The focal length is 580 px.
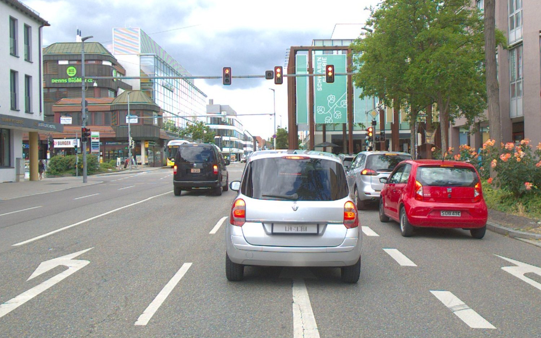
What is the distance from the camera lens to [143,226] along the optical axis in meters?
12.3

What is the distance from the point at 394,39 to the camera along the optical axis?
23268 mm

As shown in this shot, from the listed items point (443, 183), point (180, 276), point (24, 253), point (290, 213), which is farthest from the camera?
point (443, 183)

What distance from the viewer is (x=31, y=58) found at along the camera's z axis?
39368 mm

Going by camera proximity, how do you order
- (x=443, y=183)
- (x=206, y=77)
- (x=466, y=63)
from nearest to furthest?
(x=443, y=183) → (x=466, y=63) → (x=206, y=77)

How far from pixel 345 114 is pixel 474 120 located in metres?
34.4

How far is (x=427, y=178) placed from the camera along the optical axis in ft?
36.4

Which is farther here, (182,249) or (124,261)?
(182,249)

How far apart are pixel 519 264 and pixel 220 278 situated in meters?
4.44

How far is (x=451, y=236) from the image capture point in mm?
11167

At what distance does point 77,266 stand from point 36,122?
32.0 meters

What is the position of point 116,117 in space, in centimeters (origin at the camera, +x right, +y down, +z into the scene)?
(-1915, -611, 7322)

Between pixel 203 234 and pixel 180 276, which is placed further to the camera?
pixel 203 234

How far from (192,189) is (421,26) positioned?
435 inches

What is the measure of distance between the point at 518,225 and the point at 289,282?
7211mm

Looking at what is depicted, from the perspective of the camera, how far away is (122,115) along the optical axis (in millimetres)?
78789

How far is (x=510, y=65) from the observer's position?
1257 inches

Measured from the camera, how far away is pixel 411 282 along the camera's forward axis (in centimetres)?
693

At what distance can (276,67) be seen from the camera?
34.5 m

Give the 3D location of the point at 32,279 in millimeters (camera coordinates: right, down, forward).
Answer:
(-2830, 1251, 7067)

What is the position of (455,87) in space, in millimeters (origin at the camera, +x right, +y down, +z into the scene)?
(8082, -3399, 25086)

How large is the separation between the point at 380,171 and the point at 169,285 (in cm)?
1026
